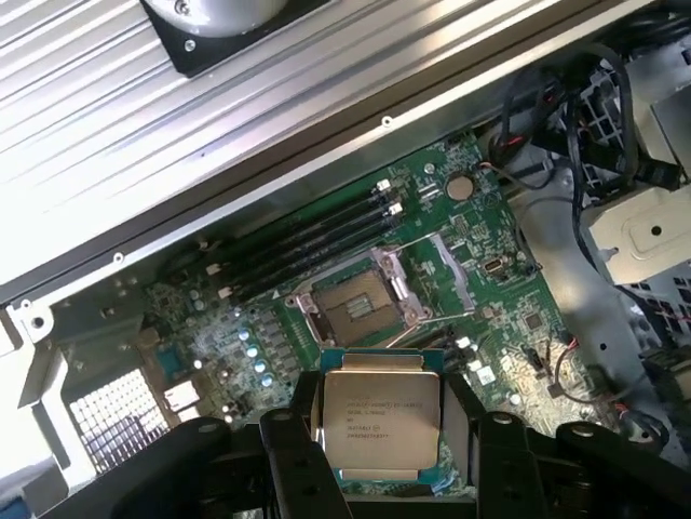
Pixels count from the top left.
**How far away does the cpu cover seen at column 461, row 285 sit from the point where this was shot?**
13.3 inches

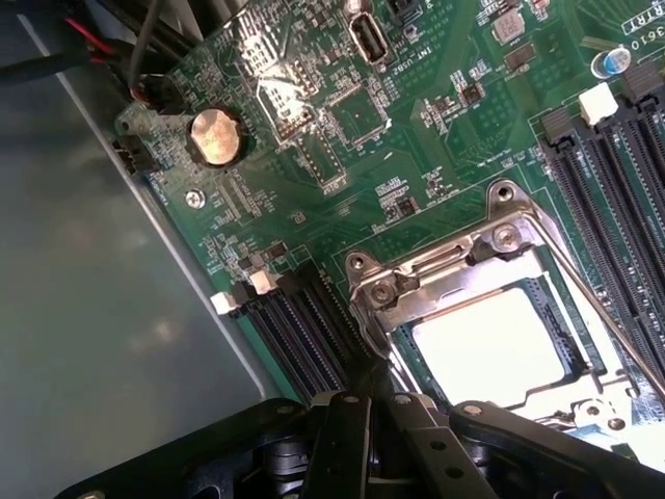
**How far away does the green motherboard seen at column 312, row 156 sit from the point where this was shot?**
5.7 inches

